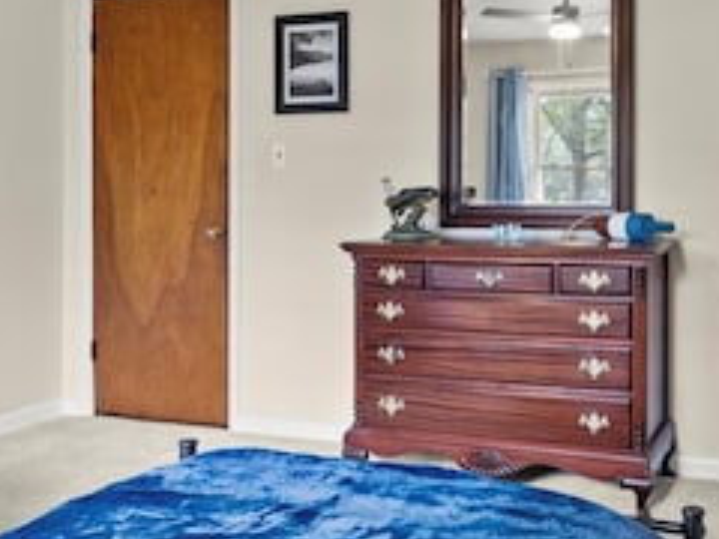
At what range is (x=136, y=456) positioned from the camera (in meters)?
4.28

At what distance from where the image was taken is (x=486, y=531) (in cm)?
147

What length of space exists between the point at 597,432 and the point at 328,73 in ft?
6.61

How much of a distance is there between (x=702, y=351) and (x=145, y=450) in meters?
2.41

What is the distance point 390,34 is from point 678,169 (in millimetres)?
1412

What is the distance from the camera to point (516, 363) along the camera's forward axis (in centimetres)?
349

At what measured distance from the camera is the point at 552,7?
379cm

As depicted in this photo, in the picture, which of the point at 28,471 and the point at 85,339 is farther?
the point at 85,339

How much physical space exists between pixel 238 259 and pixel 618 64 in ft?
6.64

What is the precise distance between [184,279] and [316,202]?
0.81 m

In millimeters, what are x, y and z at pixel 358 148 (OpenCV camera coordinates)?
(5, -558, 4278)

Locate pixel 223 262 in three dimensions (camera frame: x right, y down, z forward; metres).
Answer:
(-0.62, -0.05, 4.66)

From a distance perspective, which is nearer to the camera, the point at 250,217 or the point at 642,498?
the point at 642,498

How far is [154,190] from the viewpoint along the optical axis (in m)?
4.80

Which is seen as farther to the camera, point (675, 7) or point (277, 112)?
point (277, 112)

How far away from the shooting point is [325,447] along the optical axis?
4370mm

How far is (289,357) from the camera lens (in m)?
4.53

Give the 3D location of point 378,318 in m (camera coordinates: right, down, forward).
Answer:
(0.09, 0.18, 3.76)

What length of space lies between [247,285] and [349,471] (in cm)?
285

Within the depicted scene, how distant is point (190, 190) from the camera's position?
4704 millimetres

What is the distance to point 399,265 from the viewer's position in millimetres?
3694

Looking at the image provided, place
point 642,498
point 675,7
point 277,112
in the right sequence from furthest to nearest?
1. point 277,112
2. point 675,7
3. point 642,498

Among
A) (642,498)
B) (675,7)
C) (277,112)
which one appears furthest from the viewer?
(277,112)
